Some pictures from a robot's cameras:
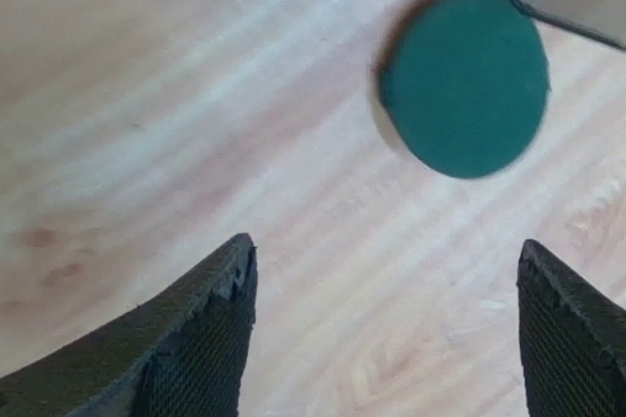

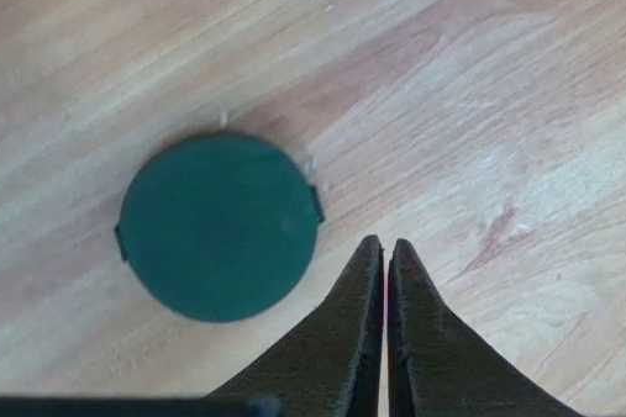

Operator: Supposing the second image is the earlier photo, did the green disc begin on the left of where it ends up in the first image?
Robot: Yes
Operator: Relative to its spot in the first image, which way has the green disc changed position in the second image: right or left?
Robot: Left
